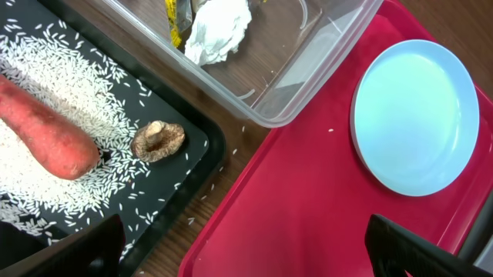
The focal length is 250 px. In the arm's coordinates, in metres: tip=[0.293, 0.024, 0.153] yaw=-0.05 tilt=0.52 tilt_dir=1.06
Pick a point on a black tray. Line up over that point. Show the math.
Black tray: pixel (168, 107)
Going straight down, the gripper lands at: (207, 173)
Error right in the picture: about -0.037 m
Error up in the picture: about 0.064 m
Picture right, in the arm's axes = (cos(yaw), sin(yaw)) = (cos(-0.05), sin(-0.05)) = (0.999, -0.050)
Picture up, in the arm's axes = (-sin(yaw), cos(yaw)) = (0.050, 0.999)
Move = error right * picture right + error up * picture up = -0.037 * (0.999, -0.050) + 0.064 * (0.050, 0.999) = (-0.034, 0.066) m
New position = tip + move = (0.293, 0.024) + (-0.034, 0.066) = (0.259, 0.090) m
Distance to move = sqrt((-0.034)^2 + 0.066^2) = 0.074 m
Lined up to begin with (within 0.02 m)? 0.074 >= 0.02, so no
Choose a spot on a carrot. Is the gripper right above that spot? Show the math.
Carrot: pixel (62, 147)
Going straight down, the gripper lands at: (207, 173)
Error right in the picture: about -0.111 m
Error up in the picture: about 0.026 m
Picture right, in the arm's axes = (cos(yaw), sin(yaw)) = (cos(-0.05), sin(-0.05)) = (0.999, -0.050)
Picture up, in the arm's axes = (-sin(yaw), cos(yaw)) = (0.050, 0.999)
Move = error right * picture right + error up * picture up = -0.111 * (0.999, -0.050) + 0.026 * (0.050, 0.999) = (-0.110, 0.032) m
New position = tip + move = (0.293, 0.024) + (-0.110, 0.032) = (0.183, 0.056) m
Distance to move = sqrt((-0.110)^2 + 0.032^2) = 0.115 m
Lined up (within 0.02 m)? 0.115 >= 0.02, so no
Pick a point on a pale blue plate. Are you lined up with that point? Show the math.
Pale blue plate: pixel (414, 115)
Going straight down, the gripper lands at: (207, 173)
Error right in the picture: about 0.261 m
Error up in the picture: about 0.067 m
Picture right, in the arm's axes = (cos(yaw), sin(yaw)) = (cos(-0.05), sin(-0.05)) = (0.999, -0.050)
Picture up, in the arm's axes = (-sin(yaw), cos(yaw)) = (0.050, 0.999)
Move = error right * picture right + error up * picture up = 0.261 * (0.999, -0.050) + 0.067 * (0.050, 0.999) = (0.264, 0.054) m
New position = tip + move = (0.293, 0.024) + (0.264, 0.054) = (0.557, 0.078) m
Distance to move = sqrt(0.264^2 + 0.054^2) = 0.269 m
Lined up (within 0.02 m)? 0.269 >= 0.02, so no
